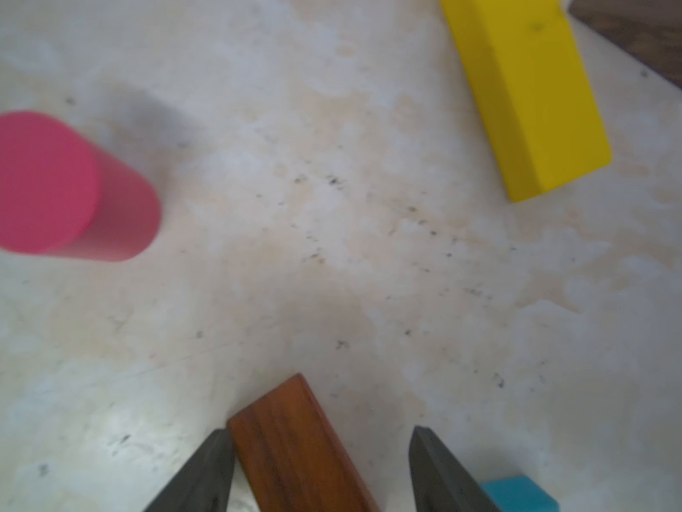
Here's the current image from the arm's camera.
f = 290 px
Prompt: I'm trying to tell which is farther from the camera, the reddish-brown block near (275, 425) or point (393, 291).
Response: point (393, 291)

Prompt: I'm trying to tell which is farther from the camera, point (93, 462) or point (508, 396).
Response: point (508, 396)

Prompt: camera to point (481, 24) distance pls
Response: 9.8 cm

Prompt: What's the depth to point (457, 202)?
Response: 10.9 cm

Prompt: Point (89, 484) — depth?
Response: 8.4 cm

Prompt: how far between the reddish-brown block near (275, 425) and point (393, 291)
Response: 5.6 cm

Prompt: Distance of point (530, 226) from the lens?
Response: 11.3 cm

